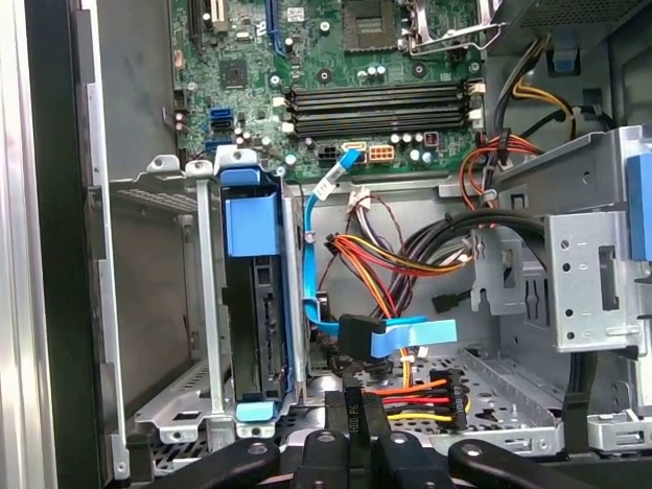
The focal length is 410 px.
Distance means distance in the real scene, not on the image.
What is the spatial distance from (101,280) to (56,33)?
0.105m

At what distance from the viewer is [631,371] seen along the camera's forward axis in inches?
7.15

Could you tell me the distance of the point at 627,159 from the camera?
0.584 feet

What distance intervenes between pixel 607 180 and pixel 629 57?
200 millimetres

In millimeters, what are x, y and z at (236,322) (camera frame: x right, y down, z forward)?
(-41, 36, 189)

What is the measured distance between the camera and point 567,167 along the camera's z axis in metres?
0.220

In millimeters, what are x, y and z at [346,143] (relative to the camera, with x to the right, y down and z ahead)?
(16, -78, 321)

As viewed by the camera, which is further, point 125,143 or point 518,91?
point 518,91

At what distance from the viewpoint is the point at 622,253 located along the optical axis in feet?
0.587

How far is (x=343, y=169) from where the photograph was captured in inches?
10.94

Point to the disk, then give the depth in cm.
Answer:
(255, 330), 18.9 cm

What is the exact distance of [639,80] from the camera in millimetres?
311

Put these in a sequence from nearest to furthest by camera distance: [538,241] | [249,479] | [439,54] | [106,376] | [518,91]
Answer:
1. [249,479]
2. [106,376]
3. [538,241]
4. [518,91]
5. [439,54]

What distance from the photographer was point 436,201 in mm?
337

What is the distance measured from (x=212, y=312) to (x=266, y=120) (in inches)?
7.47

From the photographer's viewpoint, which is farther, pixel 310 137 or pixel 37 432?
pixel 37 432

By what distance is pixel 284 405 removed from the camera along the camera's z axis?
0.639 ft

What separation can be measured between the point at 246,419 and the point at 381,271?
159 mm
